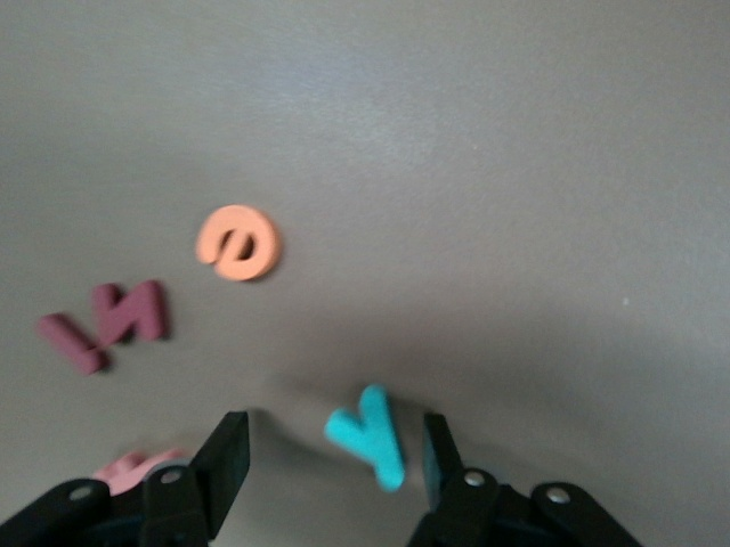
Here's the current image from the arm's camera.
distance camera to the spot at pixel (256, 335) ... 16.0 cm.
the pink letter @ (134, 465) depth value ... 16.0 cm.
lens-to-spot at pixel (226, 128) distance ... 15.4 cm.
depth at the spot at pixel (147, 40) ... 15.4 cm.
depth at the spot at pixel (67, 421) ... 17.0 cm.
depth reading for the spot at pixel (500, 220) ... 14.7 cm.
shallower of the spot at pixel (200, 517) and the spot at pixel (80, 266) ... The spot at pixel (200, 517).
